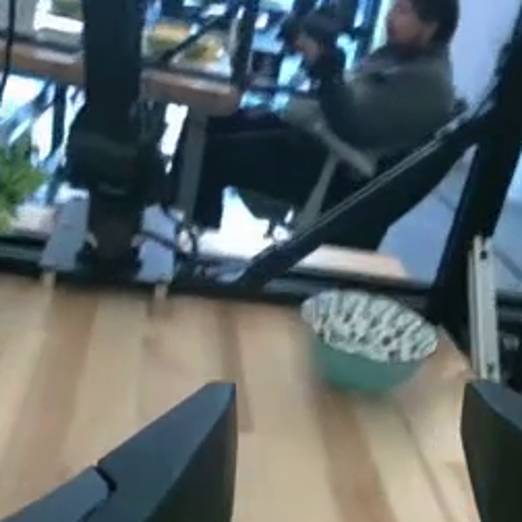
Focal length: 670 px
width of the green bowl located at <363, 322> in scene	10.1cm
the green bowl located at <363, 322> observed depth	63.8cm
